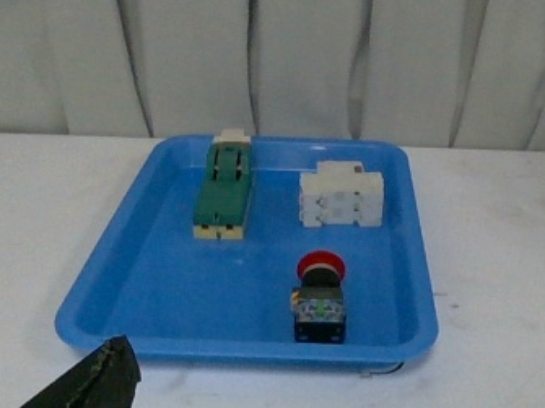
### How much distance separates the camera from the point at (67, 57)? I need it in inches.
about 27.1 in

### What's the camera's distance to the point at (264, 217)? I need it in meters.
about 0.619 m

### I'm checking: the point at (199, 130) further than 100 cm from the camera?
no

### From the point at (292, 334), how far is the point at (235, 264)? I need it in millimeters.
about 99 mm

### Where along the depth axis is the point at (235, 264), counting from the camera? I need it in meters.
about 0.553 m

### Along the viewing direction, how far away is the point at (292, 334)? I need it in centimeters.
about 47.7 cm

